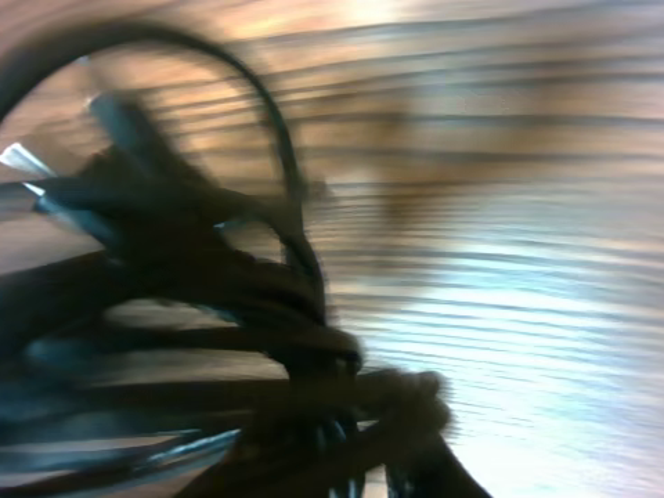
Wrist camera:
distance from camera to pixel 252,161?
138 millimetres

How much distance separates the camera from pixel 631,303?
120 millimetres

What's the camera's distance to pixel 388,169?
126 millimetres

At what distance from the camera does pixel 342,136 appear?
126 millimetres

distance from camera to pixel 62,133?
155 millimetres

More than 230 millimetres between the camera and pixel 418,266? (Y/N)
N

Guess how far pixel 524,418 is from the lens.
146 millimetres

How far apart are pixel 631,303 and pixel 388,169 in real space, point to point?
77 millimetres

